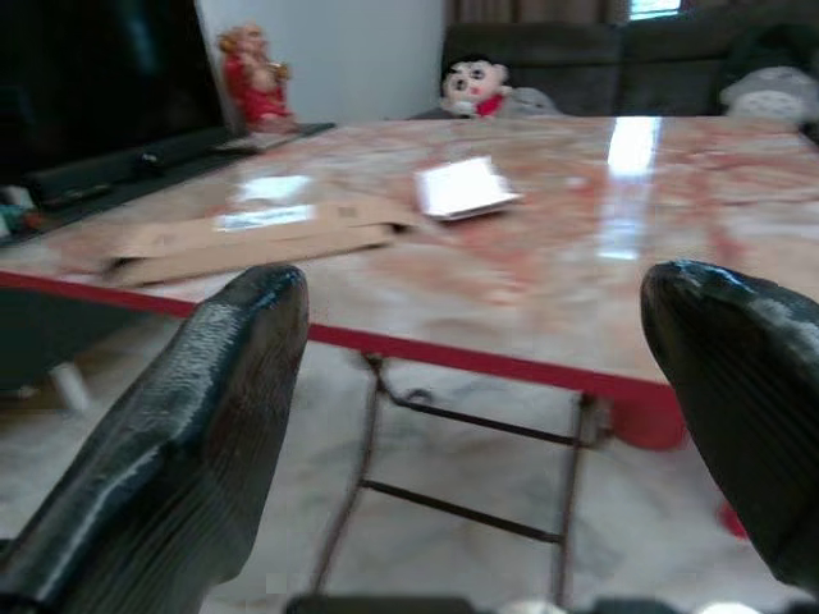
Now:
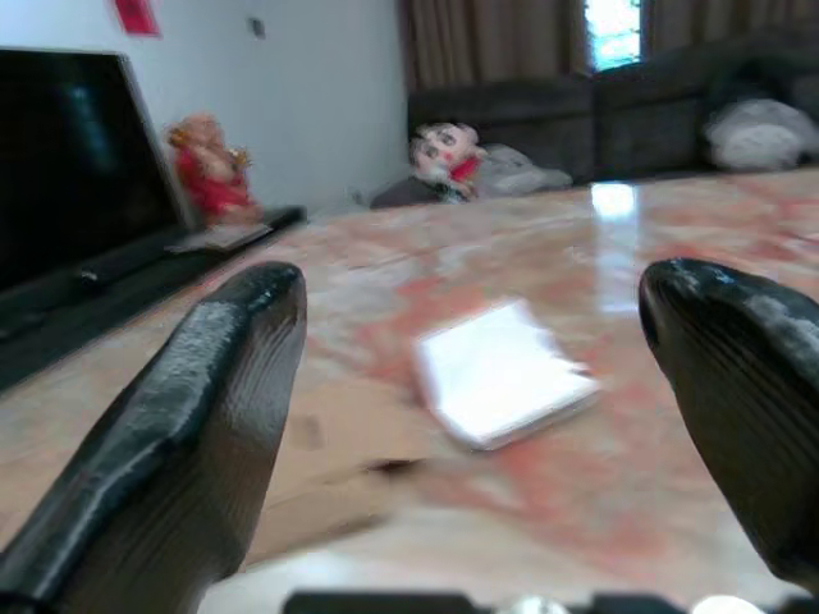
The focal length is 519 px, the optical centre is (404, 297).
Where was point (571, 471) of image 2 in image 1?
[496, 235]
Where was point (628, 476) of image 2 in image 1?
[527, 237]
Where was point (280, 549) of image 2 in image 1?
[326, 251]
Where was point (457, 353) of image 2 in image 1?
[442, 180]
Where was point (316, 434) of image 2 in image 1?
[348, 214]
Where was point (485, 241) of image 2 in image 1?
[484, 141]
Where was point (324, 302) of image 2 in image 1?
[352, 167]
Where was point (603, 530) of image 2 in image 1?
[504, 252]
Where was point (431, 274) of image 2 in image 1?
[439, 157]
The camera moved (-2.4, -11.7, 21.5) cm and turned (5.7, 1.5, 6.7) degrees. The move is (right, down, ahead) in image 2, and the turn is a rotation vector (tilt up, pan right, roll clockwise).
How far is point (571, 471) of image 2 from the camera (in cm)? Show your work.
Same point in image 1: (496, 235)
Lens distortion: small
With the camera's turn undone = (496, 235) rotated by (-5.7, -1.5, -6.7) degrees = (477, 278)
Shift in y = 278 − 471 = -193 px
Pixels from centre = 278 − 297 = -19 px
Depth = (focal length × move down − pixels from centre × move ahead) ÷ shift = (519 × (-11.7) − (-19) × 21.5) ÷ (-193) = (-6072.3 − (-408.5)) ÷ (-193) = -5663.8 ÷ (-193) = 29.3 cm
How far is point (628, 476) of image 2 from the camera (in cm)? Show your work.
Same point in image 1: (527, 237)
Lens distortion: small
With the camera's turn undone = (527, 237) rotated by (-5.7, -1.5, -6.7) degrees = (507, 276)
Shift in y = 276 − 476 = -200 px
Pixels from centre = 276 − 297 = -21 px
Depth = (focal length × move down − pixels from centre × move ahead) ÷ shift = (519 × (-11.7) − (-21) × 21.5) ÷ (-200) = (-6072.3 − (-451.5)) ÷ (-200) = -5620.8 ÷ (-200) = 28.1 cm
